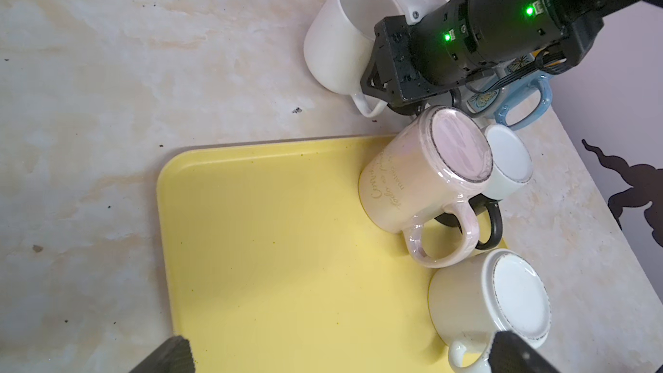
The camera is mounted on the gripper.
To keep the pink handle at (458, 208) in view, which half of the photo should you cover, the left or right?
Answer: left
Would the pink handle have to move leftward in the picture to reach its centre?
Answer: yes
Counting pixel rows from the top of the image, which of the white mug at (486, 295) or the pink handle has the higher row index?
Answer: the white mug
